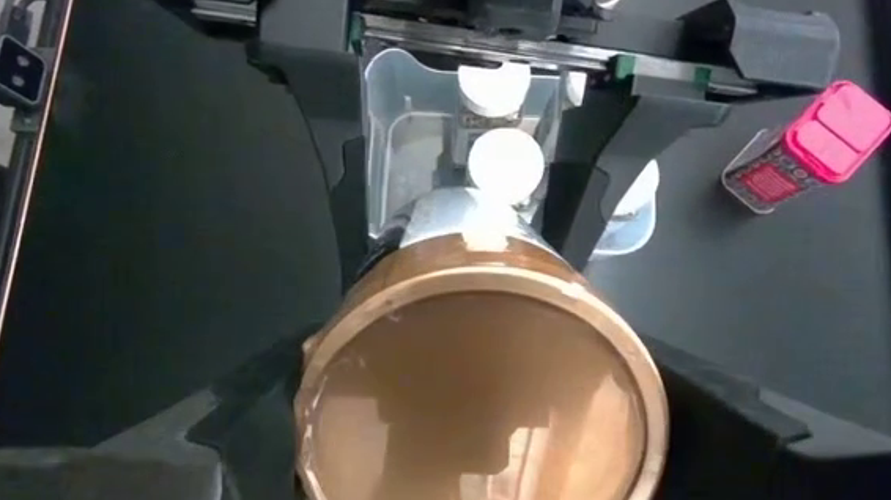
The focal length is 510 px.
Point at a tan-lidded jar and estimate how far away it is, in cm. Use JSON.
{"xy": [482, 398], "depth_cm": 7.6}
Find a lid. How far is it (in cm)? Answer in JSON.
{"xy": [836, 136], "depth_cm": 32.9}
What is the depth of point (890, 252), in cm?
39.6
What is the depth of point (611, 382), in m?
0.075
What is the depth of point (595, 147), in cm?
14.9
